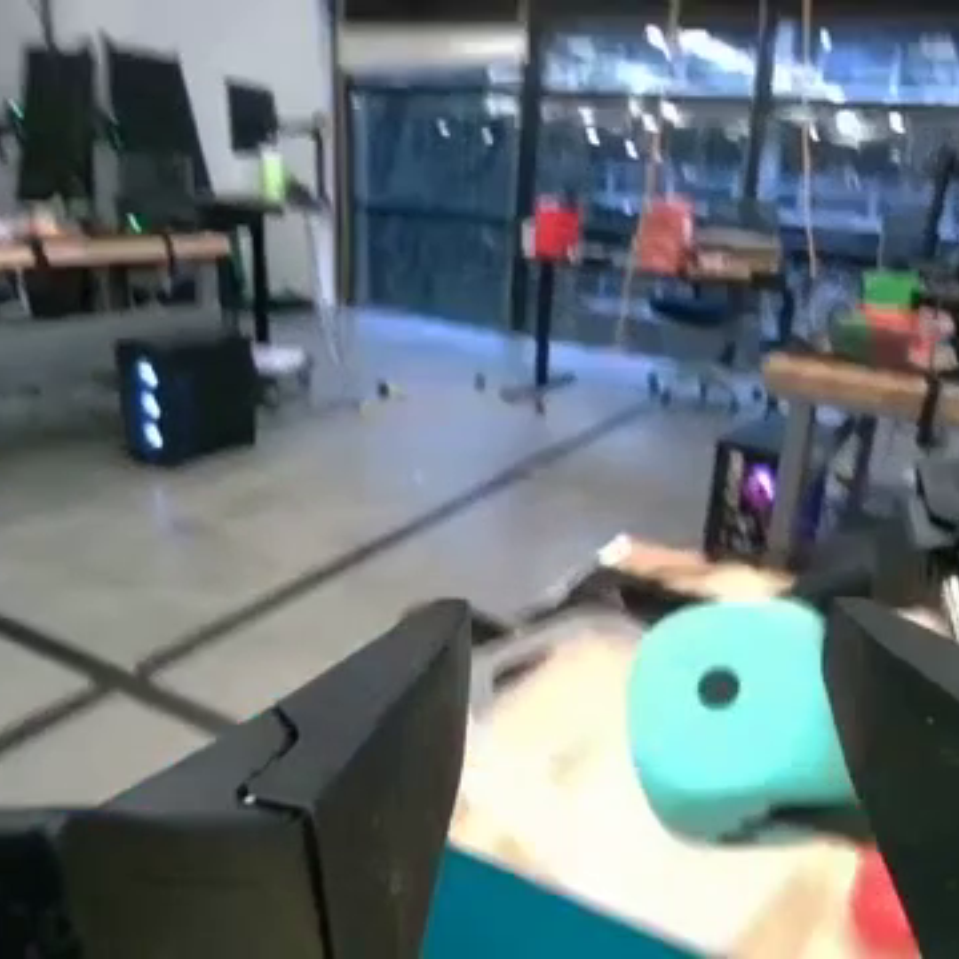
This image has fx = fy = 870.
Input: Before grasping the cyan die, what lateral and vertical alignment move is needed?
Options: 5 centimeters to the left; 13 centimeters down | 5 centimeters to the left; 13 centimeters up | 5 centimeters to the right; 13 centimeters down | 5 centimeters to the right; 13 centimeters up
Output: 5 centimeters to the right; 13 centimeters down
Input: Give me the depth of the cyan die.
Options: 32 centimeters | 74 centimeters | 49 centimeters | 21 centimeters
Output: 32 centimeters
